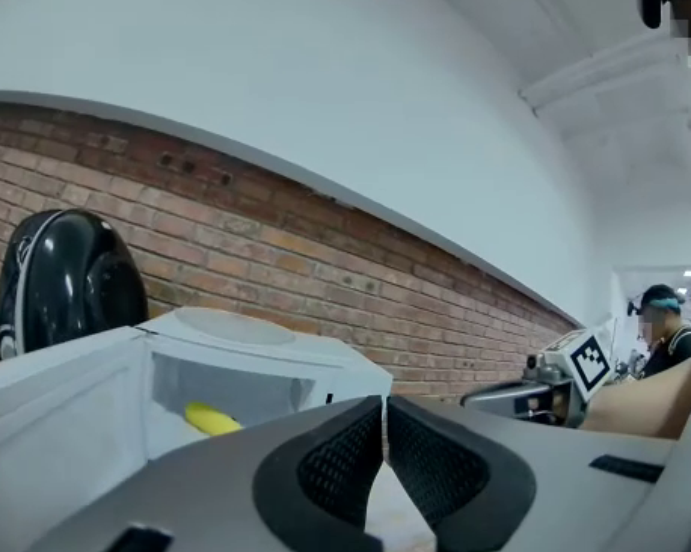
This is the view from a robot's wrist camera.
- What's the spatial distance between the corn located at (211, 420) and the point at (426, 370) in centimeters?
- 75.2 centimetres
- How far does the camera sit from the corn located at (211, 420) in centimeters?
- 38.6 centimetres
- Is the distance from the camera to the point at (337, 110) smaller than the distance from the camera to the point at (405, 291)? (yes/no)
- yes
- In this photo, does the point at (418, 195) lie less than 100 centimetres from the point the shot was taken from? (yes/no)
- yes
